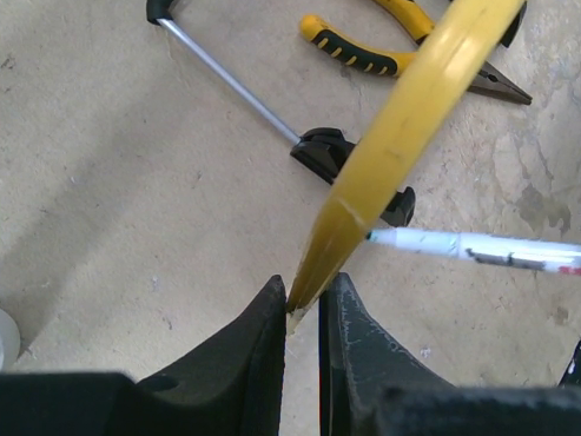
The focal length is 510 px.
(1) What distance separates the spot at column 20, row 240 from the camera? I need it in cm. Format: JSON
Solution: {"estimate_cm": 22.6}
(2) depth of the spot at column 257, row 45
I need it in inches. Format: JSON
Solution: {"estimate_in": 10.5}
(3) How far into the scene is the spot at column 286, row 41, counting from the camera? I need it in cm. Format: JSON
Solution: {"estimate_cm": 27.2}
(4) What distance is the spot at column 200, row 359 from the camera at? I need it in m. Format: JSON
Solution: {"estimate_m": 0.086}
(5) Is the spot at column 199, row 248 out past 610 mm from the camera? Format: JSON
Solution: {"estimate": false}
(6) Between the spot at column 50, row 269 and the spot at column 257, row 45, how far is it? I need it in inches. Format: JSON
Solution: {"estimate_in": 5.8}
